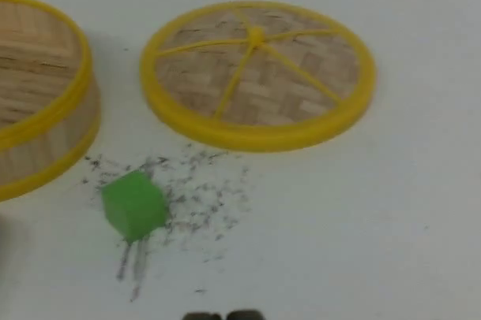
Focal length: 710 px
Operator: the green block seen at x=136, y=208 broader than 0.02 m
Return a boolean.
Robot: true
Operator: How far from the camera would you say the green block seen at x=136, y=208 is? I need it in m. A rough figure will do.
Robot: Depth: 0.52 m.
